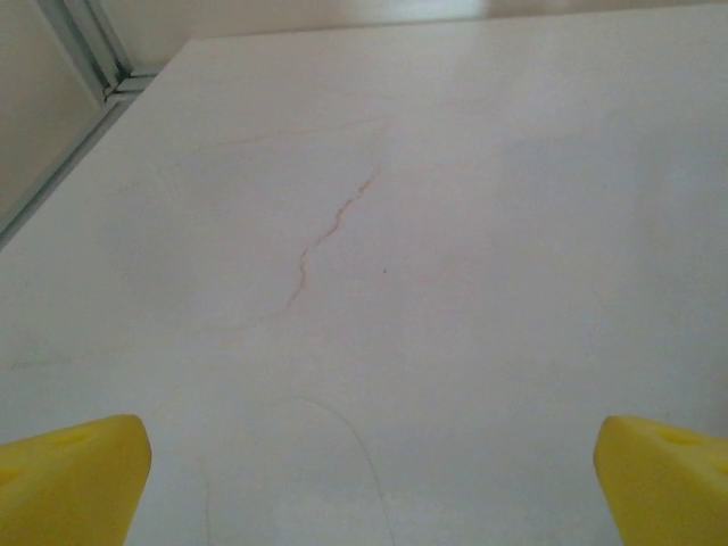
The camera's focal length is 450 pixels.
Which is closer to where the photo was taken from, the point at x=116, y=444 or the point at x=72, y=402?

point at x=116, y=444

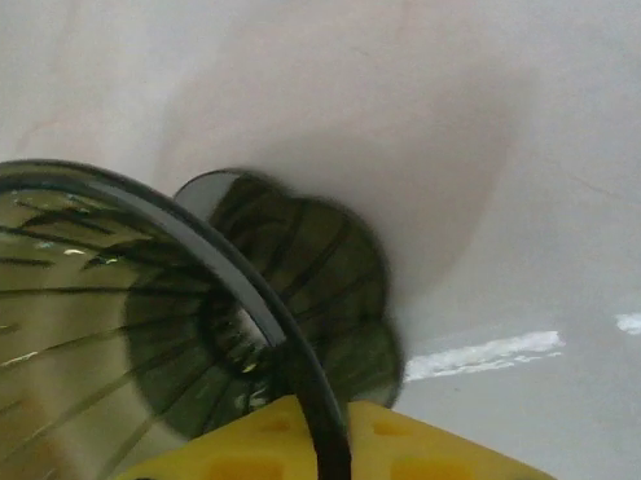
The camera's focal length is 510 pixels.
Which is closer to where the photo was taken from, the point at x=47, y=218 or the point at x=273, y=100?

point at x=47, y=218

